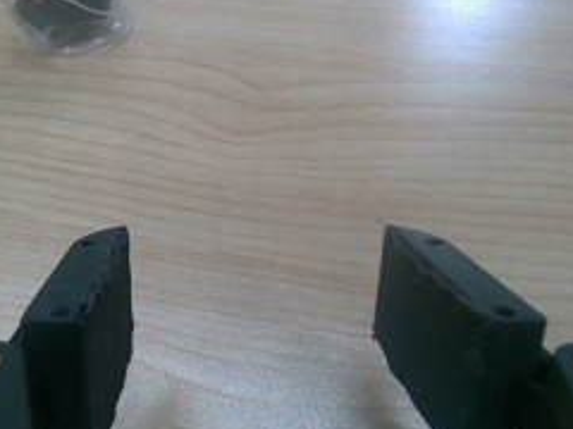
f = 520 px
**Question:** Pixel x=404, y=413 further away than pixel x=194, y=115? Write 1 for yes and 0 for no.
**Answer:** 0

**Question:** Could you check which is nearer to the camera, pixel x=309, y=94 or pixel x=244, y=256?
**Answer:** Pixel x=244, y=256

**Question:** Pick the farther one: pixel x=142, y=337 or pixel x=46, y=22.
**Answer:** Pixel x=46, y=22

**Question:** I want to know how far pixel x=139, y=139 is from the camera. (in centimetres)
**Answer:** 17.4 cm

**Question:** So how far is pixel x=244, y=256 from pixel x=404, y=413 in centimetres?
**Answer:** 5.6 cm

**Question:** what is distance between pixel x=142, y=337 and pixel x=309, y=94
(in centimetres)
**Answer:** 10.6 cm

